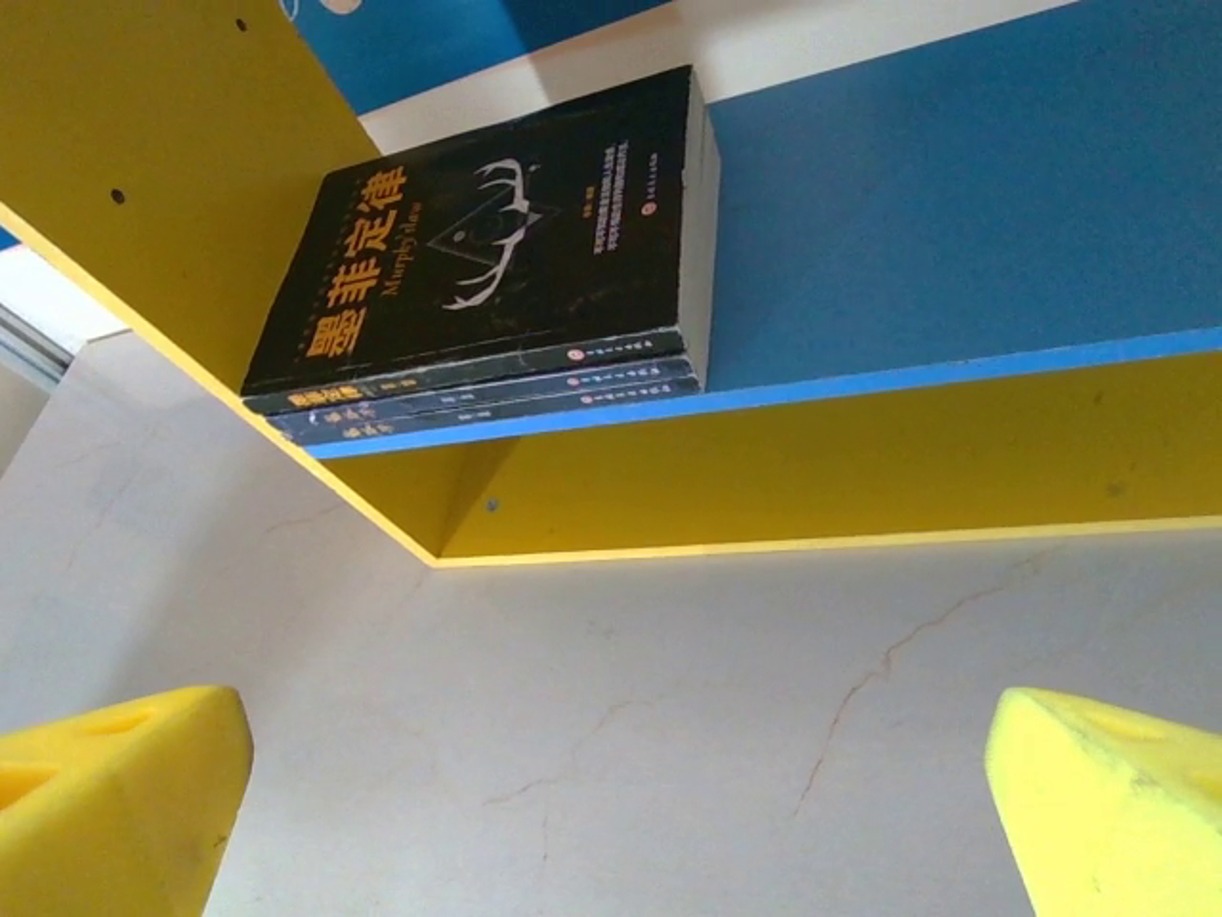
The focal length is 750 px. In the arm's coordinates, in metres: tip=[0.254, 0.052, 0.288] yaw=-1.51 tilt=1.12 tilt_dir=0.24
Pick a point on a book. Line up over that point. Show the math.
Book: pixel (333, 419)
Going straight down, the gripper lands at: (852, 914)
Gap right in the picture: about -0.182 m
Gap up in the picture: about 0.187 m
Picture right, in the arm's axes = (cos(yaw), sin(yaw)) = (cos(-1.51), sin(-1.51)) = (0.061, -0.998)
Picture up, in the arm's axes = (-sin(yaw), cos(yaw)) = (0.998, 0.061)
Move = gap right * picture right + gap up * picture up = -0.182 * (0.061, -0.998) + 0.187 * (0.998, 0.061) = (0.176, 0.193) m
Target = tip + move = (0.254, 0.052) + (0.176, 0.193) = (0.430, 0.245) m
Length of the move = sqrt(0.176^2 + 0.193^2) = 0.261 m
Lined up already (within 0.02 m)? 0.261 >= 0.02, so no
